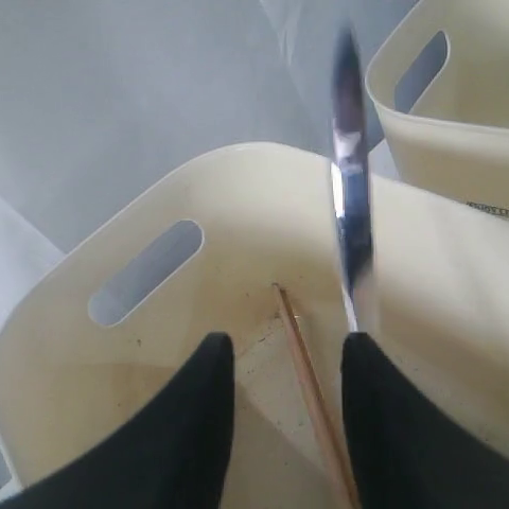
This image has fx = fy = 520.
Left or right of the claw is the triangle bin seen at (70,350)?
left

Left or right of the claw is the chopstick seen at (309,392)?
right

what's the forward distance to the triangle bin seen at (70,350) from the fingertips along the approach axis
About 128 millimetres, forward only.

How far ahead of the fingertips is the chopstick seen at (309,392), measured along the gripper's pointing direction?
175 millimetres from the fingertips.

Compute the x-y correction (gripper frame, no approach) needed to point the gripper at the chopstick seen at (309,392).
The alignment correction needed for the chopstick seen at (309,392) in gripper coordinates is 16 millimetres right and 142 millimetres down.

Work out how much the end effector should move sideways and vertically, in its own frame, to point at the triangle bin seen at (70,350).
Move the gripper 109 millimetres left and 79 millimetres down.

